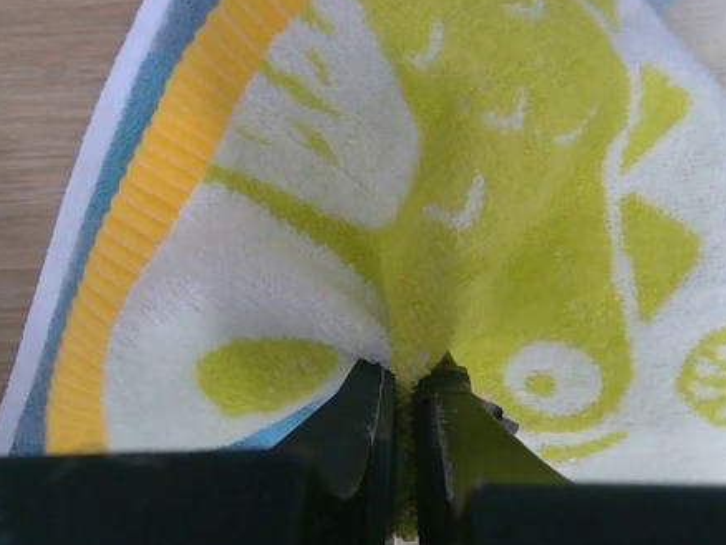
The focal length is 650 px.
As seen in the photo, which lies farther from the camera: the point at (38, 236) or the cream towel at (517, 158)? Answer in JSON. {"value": "point at (38, 236)"}
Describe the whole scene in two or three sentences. A dark gripper is pinching a soft towel that lies on a wood-grain surface. The towel is white with a yellow-green cartoon animal printed on it, and it has orange, blue and white bands along its edge. The fabric is bunched up between the gripper's jaws.
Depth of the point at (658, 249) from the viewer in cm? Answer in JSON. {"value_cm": 13.9}
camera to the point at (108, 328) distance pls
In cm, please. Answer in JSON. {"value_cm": 16.1}
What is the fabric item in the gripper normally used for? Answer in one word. Drying
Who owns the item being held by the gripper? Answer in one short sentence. I can't tell from the photo who owns it.
